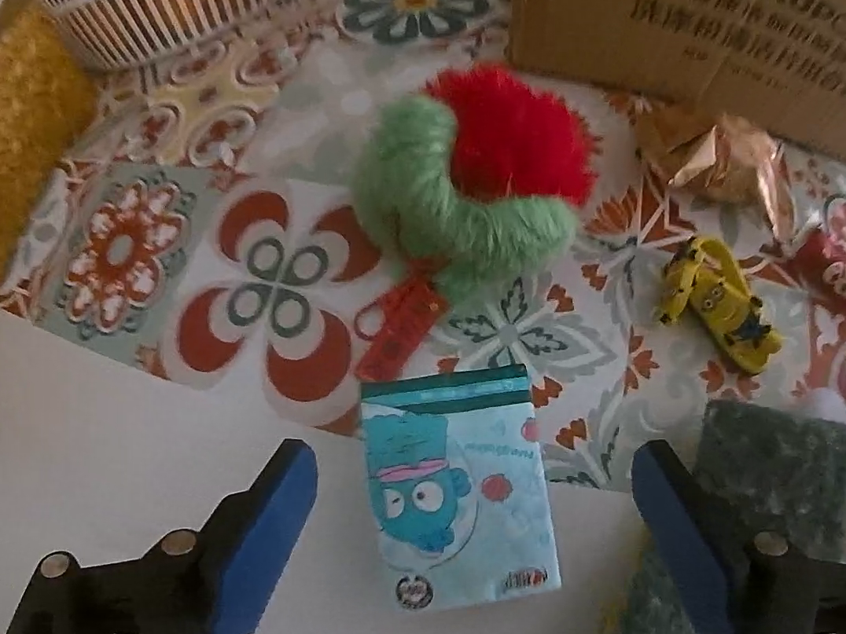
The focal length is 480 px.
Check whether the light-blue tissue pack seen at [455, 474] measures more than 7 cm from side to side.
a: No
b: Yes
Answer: a
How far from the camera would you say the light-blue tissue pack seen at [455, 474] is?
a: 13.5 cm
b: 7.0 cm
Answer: a
